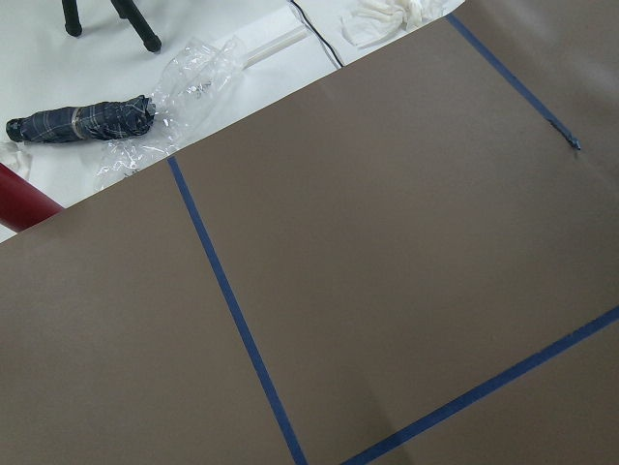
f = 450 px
**Question:** What's the depth to the point at (239,331)? Tell me briefly.
**Answer:** Looking through the camera, the point at (239,331) is about 46 cm away.

**Question:** Estimate how far from the lens the point at (150,243) is. Tell me briefly.
**Answer:** From where the picture was taken, the point at (150,243) is about 51 cm away.

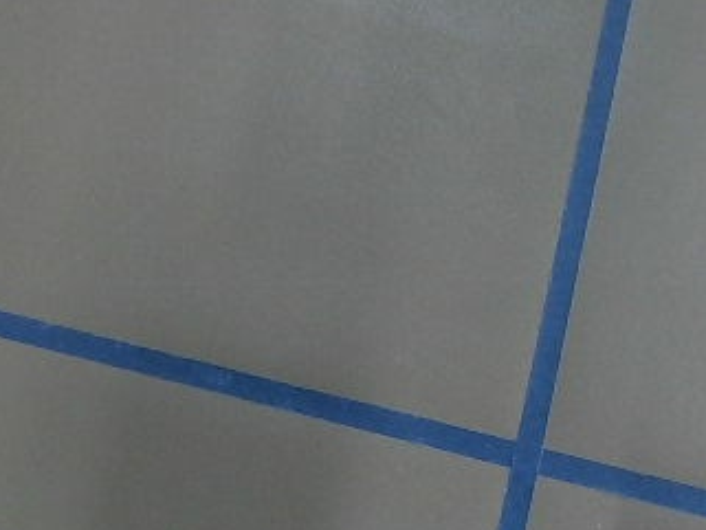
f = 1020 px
**Question:** What's the depth to the point at (445,291)? Tell me briefly.
**Answer:** Looking through the camera, the point at (445,291) is about 40 cm away.

**Question:** Estimate how far from the lens the point at (75,89) is. Tell me briefly.
**Answer:** From where the picture was taken, the point at (75,89) is about 41 cm away.

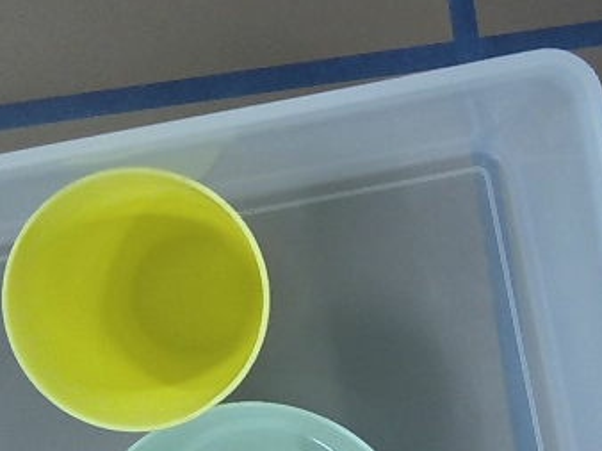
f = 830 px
**Question:** What's the depth to the point at (341,405)? Tell me briefly.
**Answer:** Looking through the camera, the point at (341,405) is about 32 cm away.

**Question:** Estimate how far from the lens the point at (301,357) is. Tell me briefly.
**Answer:** From where the picture was taken, the point at (301,357) is about 32 cm away.

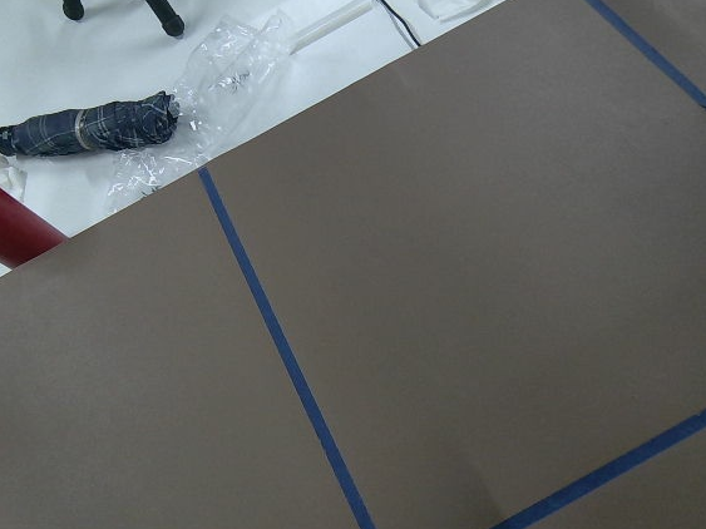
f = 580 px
**Question:** What's the depth to the point at (213,307)? Tell me briefly.
**Answer:** Looking through the camera, the point at (213,307) is about 50 cm away.

**Question:** Estimate how far from the lens the point at (499,325) is. Tell me briefly.
**Answer:** From where the picture was taken, the point at (499,325) is about 45 cm away.

